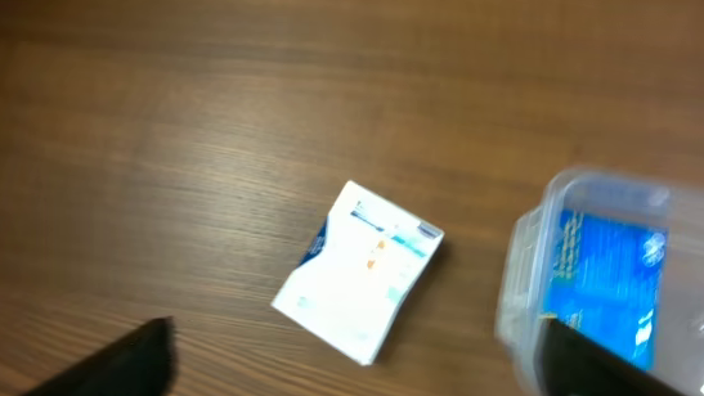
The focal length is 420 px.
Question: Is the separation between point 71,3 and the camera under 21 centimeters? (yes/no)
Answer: No

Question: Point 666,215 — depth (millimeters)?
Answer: Its depth is about 329 millimeters.

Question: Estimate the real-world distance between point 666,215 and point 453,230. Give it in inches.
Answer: About 6.7 inches, straight-line.

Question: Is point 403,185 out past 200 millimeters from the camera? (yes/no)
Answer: Yes

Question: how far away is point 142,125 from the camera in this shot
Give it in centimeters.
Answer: 38.7 centimeters, roughly.

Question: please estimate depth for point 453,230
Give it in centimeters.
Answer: About 34.2 centimeters.

